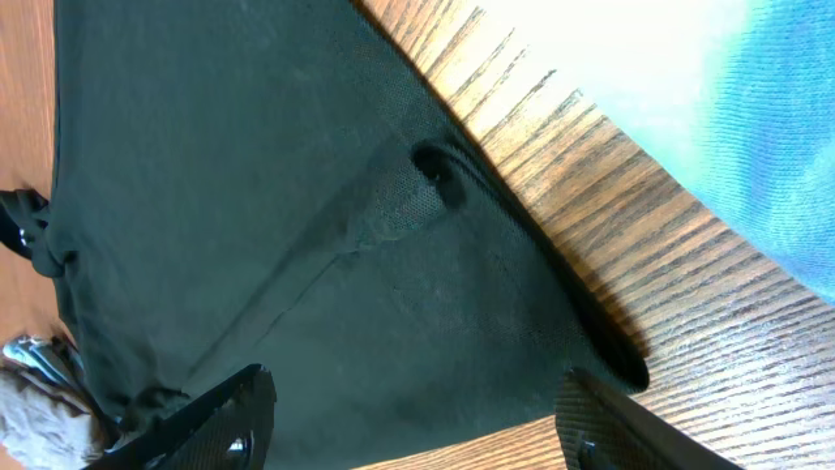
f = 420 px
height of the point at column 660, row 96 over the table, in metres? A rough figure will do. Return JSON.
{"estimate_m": 0.02}
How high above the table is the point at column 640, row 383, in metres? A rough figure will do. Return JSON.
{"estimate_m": 0.00}
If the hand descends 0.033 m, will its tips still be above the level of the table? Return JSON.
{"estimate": true}
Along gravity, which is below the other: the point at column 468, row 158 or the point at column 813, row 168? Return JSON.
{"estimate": "point at column 468, row 158"}
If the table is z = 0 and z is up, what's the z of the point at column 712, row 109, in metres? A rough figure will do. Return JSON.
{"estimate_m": 0.02}
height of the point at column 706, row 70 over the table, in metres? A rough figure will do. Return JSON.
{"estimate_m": 0.02}
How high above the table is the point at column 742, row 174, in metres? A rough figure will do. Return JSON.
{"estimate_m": 0.02}
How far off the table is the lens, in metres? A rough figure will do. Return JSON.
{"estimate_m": 0.12}
